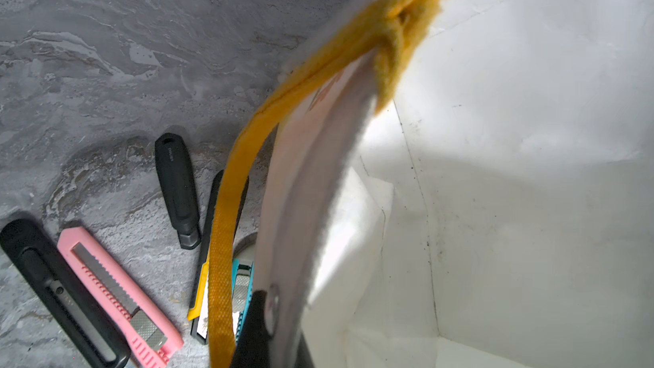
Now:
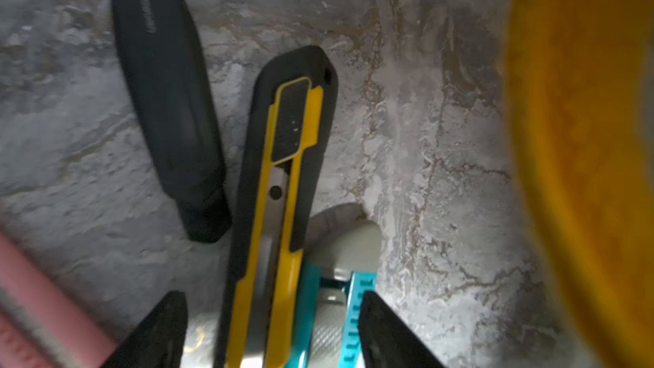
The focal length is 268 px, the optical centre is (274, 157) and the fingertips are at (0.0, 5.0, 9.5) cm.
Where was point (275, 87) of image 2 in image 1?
[222, 179]
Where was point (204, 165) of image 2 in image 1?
[191, 214]
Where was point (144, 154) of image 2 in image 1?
[163, 210]
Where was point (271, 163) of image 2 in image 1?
[218, 214]
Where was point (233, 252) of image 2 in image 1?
[201, 253]
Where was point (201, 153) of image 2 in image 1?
[189, 210]
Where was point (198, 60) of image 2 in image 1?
[189, 171]
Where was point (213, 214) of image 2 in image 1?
[193, 237]
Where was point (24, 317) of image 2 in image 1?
[111, 280]
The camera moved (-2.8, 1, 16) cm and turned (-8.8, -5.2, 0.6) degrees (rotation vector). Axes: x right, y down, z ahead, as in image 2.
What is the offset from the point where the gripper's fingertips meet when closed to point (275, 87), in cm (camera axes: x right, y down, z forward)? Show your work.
Same point in image 1: (222, 179)
Lens distortion: small, but non-square pixels can throw off triangulation
Depth by eye ~ 10.7 cm
Right of the camera ~ 0.0 cm
Down from the camera ~ -2.6 cm
Offset = (right, down, depth) - fingertips = (0.0, -2.6, 10.7) - (0.0, 5.0, 9.5) = (0.0, -7.6, 1.2) cm
Between the fingers? no
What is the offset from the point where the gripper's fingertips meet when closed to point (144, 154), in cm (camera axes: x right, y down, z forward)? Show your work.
Same point in image 1: (163, 210)
Lens distortion: small
Without the rotation = (163, 210) rotated by (8.8, 5.2, -0.6) degrees = (193, 168)
Parallax in x = 193 - 144 = 49 px
Pixels from centre = 193 - 274 = -81 px
Depth = (focal length * move right - pixels from centre * move ahead) / parallax = (268 * (-2.8) - (-81) * 16) / 49 = (-750.4 - (-1296)) / 49 = 545.6 / 49 = 11.1 cm
Right of the camera = (x - centre x) * depth / focal length = (144 - 274) * 11.1 / 268 = -5.4 cm
Down from the camera = (y - centre y) * depth / focal length = (154 - 157) * 11.1 / 268 = -0.1 cm
Offset = (right, down, depth) - fingertips = (-5.4, -0.1, 11.1) - (0.0, 5.0, 9.5) = (-5.4, -5.1, 1.6) cm
Between the fingers? no
